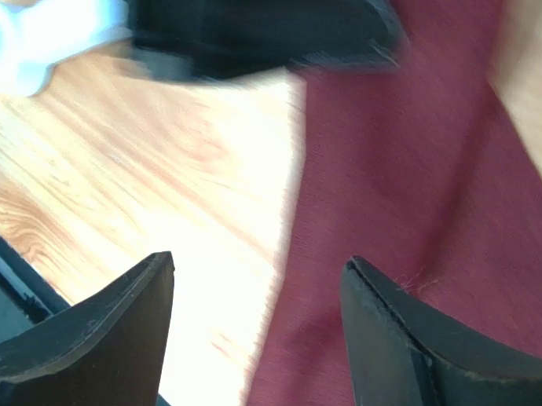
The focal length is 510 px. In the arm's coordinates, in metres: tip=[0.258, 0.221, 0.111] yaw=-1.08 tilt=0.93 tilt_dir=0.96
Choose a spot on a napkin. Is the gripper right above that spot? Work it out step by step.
Napkin: pixel (433, 195)
Going straight down, the gripper lands at: (366, 227)
Offset right in the picture ≈ 0.029 m
Offset up in the picture ≈ 0.015 m
Picture right, in the arm's axes = (cos(yaw), sin(yaw)) = (cos(-1.08), sin(-1.08)) = (0.471, -0.882)
Picture up, in the arm's axes = (-sin(yaw), cos(yaw)) = (0.882, 0.471)
Move = offset right · picture right + offset up · picture up = 0.029 · (0.471, -0.882) + 0.015 · (0.882, 0.471) = (0.027, -0.019) m
Target = tip + move = (0.258, 0.221) + (0.027, -0.019) = (0.285, 0.202) m
Distance to move = √(0.027² + (-0.019)²) = 0.033 m
Lined up (within 0.02 m)? 0.033 ≥ 0.02, so no
